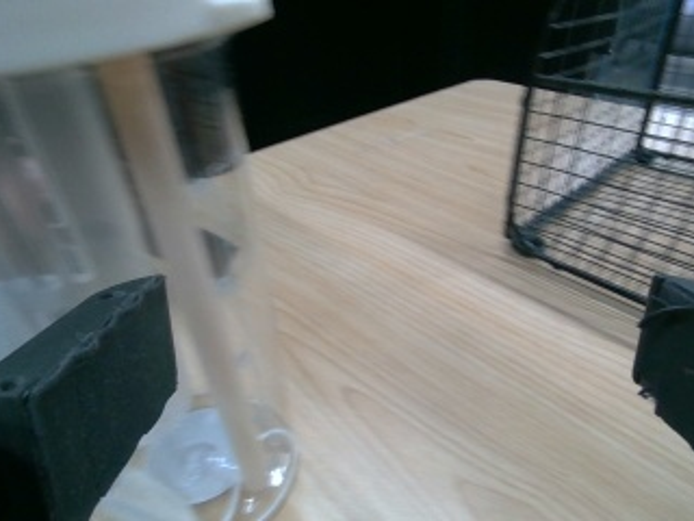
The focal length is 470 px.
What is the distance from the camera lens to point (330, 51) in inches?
49.06

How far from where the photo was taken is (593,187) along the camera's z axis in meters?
0.336

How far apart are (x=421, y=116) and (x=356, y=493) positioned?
16.40 inches

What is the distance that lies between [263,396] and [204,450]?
3.1cm

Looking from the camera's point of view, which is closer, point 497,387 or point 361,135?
point 497,387

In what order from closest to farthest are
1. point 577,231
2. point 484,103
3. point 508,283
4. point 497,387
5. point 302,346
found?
1. point 497,387
2. point 302,346
3. point 508,283
4. point 577,231
5. point 484,103

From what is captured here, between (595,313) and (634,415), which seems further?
(595,313)

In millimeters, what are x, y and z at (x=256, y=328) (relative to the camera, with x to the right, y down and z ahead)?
(-44, 33, 232)

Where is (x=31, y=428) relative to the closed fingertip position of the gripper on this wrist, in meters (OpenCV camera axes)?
(-0.049, 0.013, -0.057)

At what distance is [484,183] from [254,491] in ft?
0.900

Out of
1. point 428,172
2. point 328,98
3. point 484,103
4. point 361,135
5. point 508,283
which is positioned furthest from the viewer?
point 328,98

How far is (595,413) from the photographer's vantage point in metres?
0.182

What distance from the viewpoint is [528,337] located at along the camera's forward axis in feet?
0.716

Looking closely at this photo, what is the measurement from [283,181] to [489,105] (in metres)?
0.275

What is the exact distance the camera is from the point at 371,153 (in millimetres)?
415

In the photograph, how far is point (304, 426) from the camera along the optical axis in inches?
7.35

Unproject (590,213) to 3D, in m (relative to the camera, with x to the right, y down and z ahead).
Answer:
(0.162, -0.031, 0.307)

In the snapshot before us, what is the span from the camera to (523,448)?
172 mm

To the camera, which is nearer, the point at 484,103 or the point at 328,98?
the point at 484,103

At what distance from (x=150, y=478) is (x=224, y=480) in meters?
0.027

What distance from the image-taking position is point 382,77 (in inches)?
54.67

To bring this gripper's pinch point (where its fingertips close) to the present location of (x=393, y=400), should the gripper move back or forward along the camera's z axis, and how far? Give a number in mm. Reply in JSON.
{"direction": "forward", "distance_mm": 81}

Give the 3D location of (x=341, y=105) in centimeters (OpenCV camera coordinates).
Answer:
(-1.4, -44.1, 133.9)

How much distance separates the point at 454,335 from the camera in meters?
0.223

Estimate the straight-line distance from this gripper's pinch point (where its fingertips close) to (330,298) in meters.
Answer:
0.141

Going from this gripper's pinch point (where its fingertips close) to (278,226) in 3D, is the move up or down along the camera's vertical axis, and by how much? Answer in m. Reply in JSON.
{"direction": "up", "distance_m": 0.029}

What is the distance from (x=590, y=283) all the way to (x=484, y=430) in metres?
0.119
